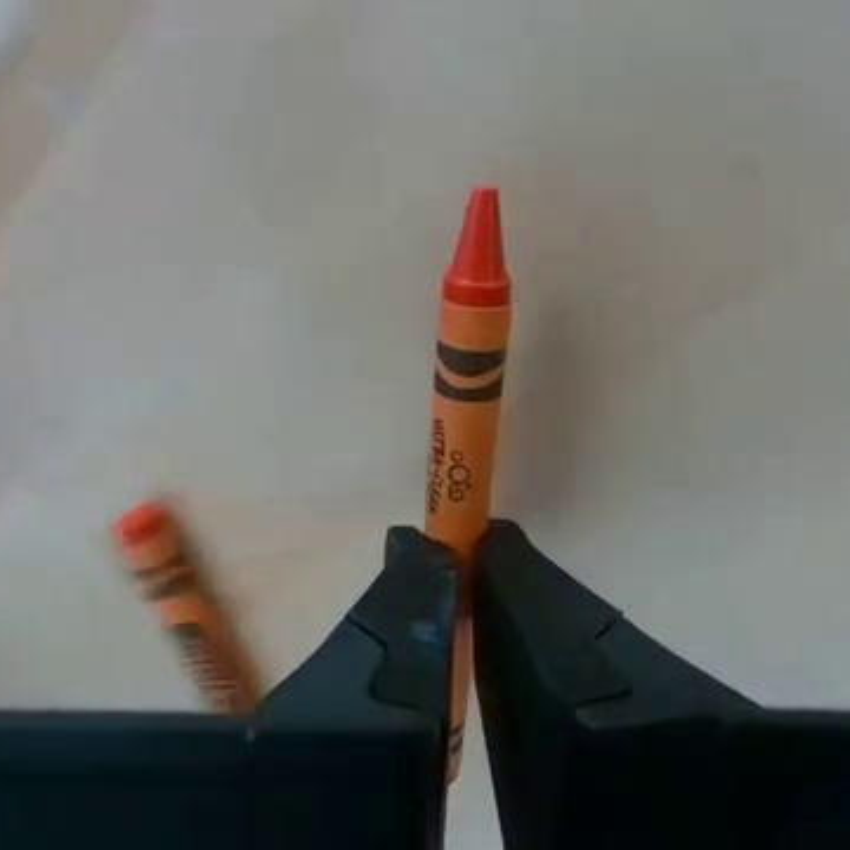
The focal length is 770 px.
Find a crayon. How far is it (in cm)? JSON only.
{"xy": [147, 534], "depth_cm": 13.4}
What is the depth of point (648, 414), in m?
0.10
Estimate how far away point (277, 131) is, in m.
0.10
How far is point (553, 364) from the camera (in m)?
0.10
